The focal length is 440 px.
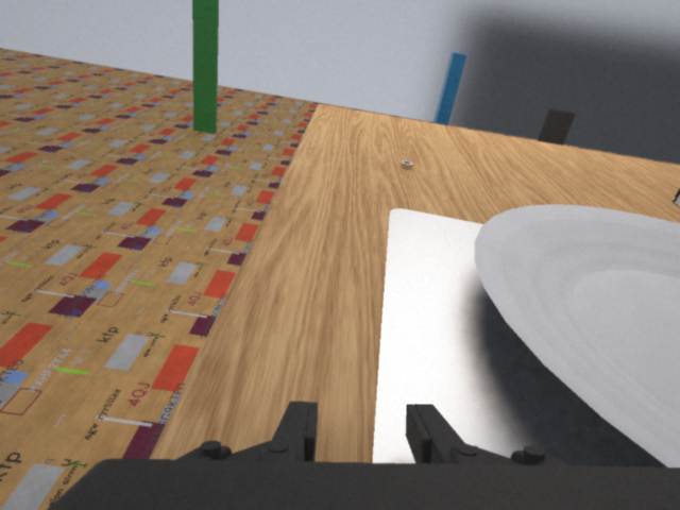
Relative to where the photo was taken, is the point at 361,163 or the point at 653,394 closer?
the point at 653,394

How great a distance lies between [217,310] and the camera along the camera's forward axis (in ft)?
4.457

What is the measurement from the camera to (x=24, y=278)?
134.7 centimetres

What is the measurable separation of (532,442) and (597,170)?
0.459 m

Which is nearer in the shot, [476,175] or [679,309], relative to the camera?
[679,309]

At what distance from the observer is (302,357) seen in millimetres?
166

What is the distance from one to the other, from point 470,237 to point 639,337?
109 mm

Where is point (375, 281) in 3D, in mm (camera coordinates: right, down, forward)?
(18, 13, 222)

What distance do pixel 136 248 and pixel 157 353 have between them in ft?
1.884

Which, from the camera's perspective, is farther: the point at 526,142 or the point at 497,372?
the point at 526,142

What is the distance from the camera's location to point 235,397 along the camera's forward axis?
0.145 meters

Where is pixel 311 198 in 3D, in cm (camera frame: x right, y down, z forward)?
(-1.9, -3.9, 30.2)

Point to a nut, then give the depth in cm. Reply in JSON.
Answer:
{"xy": [406, 165], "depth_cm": 39.2}

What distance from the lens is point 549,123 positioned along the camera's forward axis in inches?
94.91

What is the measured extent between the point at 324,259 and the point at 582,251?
0.539 ft

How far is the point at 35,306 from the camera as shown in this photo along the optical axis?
4.098ft

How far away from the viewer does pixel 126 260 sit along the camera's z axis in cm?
151.5

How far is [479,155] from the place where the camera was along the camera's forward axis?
0.482 m
